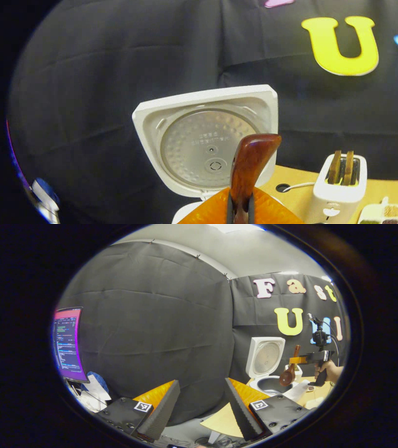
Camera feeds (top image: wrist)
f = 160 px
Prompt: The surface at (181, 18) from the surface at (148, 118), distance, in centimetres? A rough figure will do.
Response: The direct distance between the surface at (181, 18) and the surface at (148, 118) works out to 94 cm.

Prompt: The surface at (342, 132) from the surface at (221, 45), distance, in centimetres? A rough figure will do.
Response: The direct distance between the surface at (342, 132) and the surface at (221, 45) works out to 96 cm.

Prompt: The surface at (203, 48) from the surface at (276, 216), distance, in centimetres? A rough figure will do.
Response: The direct distance between the surface at (203, 48) and the surface at (276, 216) works out to 107 cm.

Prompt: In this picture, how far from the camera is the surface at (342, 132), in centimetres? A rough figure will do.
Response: In this image, the depth of the surface at (342, 132) is roughly 47 cm.

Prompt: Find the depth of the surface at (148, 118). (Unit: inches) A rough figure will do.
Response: The camera sees the surface at (148, 118) at a depth of 12 in.

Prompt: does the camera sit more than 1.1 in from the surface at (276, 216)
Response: yes

